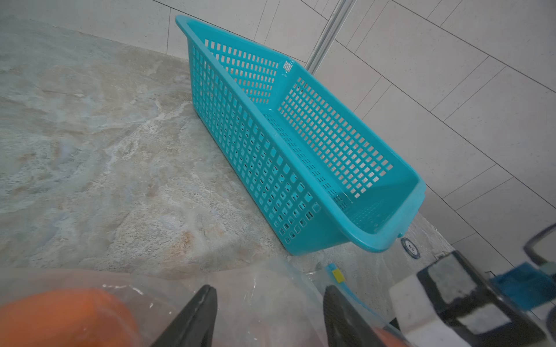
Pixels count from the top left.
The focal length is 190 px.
Input: Looking at the gripper, is the basket at [256, 168] off to its left or its right?
Output: left
Input: i need the depth for the basket at [256, 168]
Output: approx. 8.3 inches
Input: Estimate the vertical offset, in the tool frame, from the end-effector axis to the basket at [256, 168].
Output: 0.2 inches up
